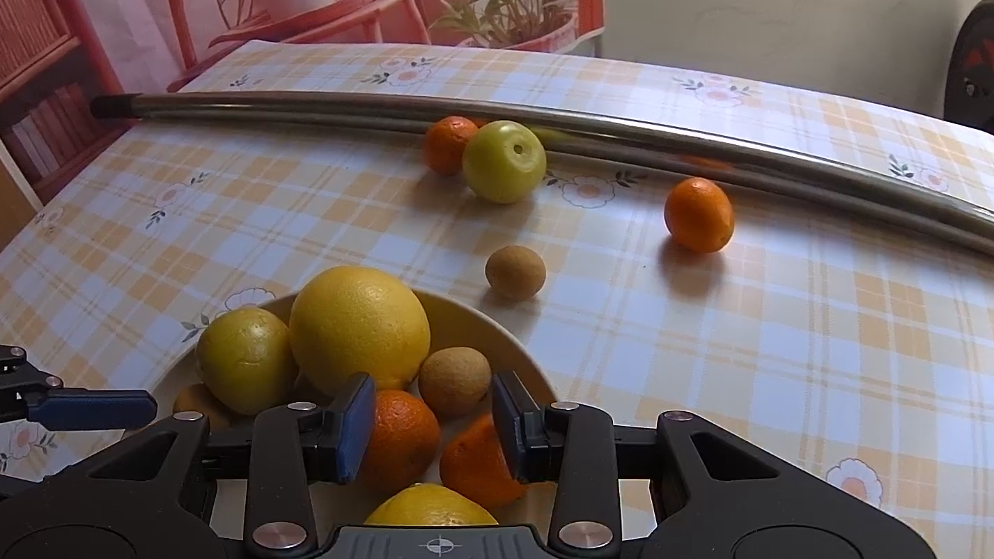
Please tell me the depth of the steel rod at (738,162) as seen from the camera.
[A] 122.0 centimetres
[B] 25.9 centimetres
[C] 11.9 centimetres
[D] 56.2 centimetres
B
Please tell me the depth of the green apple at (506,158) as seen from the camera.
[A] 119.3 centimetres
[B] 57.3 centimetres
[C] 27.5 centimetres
C
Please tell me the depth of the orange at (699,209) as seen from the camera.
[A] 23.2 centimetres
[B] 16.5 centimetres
A
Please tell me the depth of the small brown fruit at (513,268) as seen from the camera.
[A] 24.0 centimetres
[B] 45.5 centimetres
A
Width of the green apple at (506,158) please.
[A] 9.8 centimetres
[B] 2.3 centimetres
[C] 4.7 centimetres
C
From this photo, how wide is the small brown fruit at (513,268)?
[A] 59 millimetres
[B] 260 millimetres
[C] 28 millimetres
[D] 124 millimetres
C
